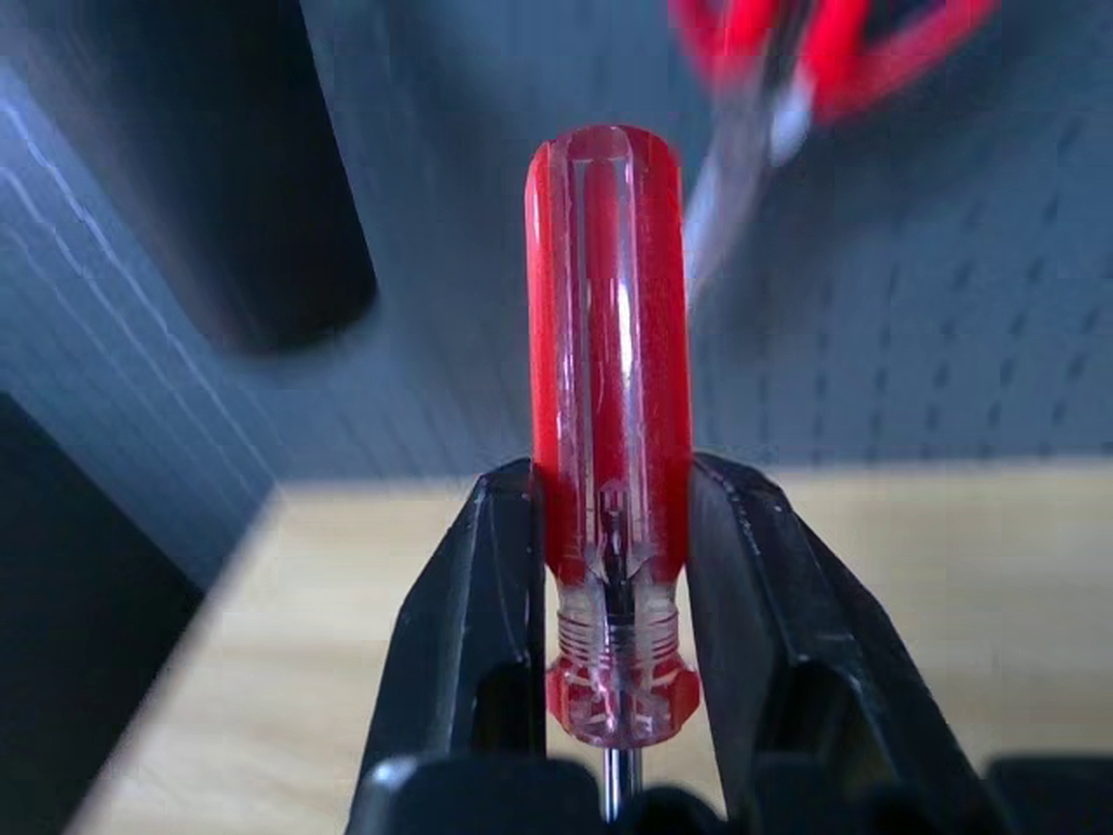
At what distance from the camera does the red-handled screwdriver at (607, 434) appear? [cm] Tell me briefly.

It's roughly 9.9 centimeters from the lens.

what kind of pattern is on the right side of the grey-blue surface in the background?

It has rows of small dark marks that look like holes or slots.

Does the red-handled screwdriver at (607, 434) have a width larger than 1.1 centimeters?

Yes

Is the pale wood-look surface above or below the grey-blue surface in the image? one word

Below

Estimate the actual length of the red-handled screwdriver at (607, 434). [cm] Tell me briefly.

Estimated 9.2 centimeters.

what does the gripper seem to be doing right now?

It is holding a screwdriver by its handle between its two jaws.

